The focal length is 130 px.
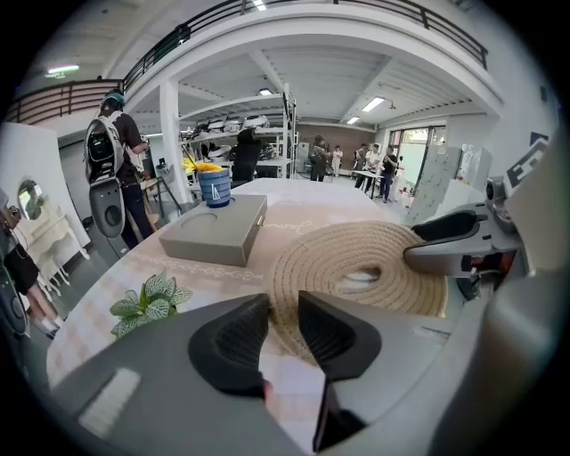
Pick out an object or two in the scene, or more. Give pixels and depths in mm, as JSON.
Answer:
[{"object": "blue cup", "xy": [215, 184], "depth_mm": 278}]

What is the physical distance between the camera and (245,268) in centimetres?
22.0

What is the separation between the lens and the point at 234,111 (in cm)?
175.0

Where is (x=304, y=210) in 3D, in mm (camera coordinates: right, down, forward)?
(62, -51, 419)

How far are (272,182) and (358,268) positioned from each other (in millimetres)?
668

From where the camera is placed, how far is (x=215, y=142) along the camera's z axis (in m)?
2.270

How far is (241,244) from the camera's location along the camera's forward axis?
200mm

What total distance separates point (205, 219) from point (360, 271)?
310 mm

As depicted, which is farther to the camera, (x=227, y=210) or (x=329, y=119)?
(x=329, y=119)

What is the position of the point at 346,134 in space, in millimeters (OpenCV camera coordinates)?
(2759, -4108, 4935)

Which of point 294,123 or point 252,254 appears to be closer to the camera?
point 252,254

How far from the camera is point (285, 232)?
313mm

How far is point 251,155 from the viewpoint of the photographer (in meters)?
1.296

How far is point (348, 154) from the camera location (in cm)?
530.1

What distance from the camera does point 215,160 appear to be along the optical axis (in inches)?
74.25

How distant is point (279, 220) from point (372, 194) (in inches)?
173.42

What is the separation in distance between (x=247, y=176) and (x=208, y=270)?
4.376 ft

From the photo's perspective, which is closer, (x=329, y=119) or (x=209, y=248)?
(x=209, y=248)
